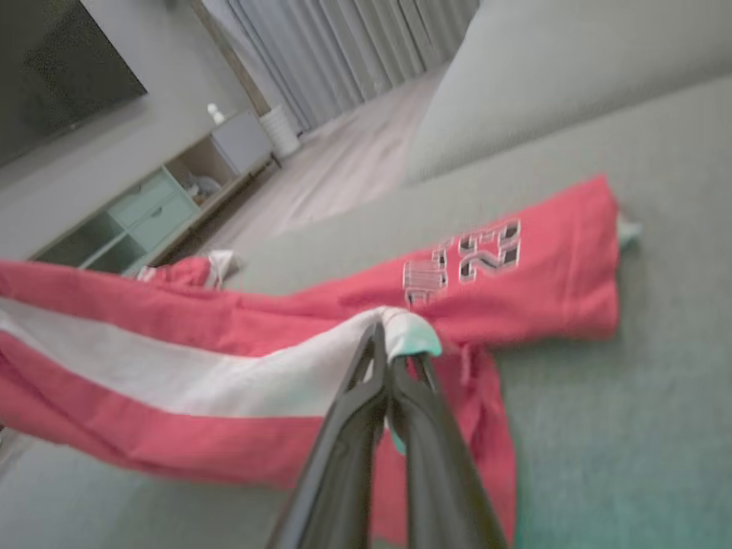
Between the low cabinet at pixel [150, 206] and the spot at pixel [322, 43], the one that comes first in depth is the low cabinet at pixel [150, 206].
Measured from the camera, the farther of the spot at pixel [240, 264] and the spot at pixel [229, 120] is the spot at pixel [229, 120].
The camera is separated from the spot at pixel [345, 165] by 223 centimetres.
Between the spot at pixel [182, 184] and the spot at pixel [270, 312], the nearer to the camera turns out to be the spot at pixel [270, 312].
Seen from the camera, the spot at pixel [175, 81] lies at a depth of 292 centimetres.
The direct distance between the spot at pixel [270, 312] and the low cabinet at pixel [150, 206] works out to 231 centimetres.
